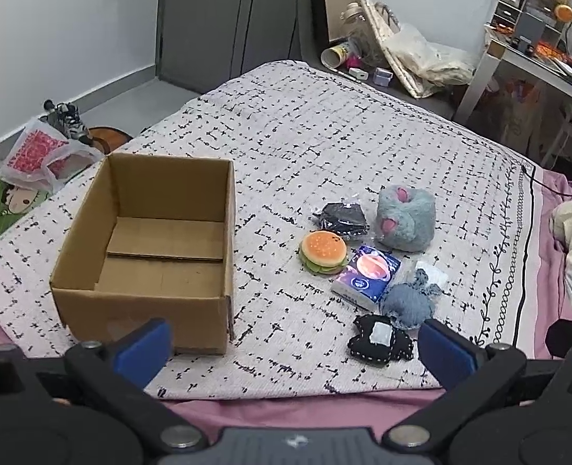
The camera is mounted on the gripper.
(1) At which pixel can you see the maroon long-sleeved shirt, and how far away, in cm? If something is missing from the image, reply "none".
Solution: none
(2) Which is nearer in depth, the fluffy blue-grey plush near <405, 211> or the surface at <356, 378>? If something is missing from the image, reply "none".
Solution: The surface at <356, 378>
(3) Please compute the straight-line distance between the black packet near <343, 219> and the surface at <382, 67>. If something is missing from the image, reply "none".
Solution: 71.3 centimetres
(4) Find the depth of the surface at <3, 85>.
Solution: 102.8 centimetres
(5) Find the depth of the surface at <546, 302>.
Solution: 46.2 centimetres
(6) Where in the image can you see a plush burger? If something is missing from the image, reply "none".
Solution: <323, 252>
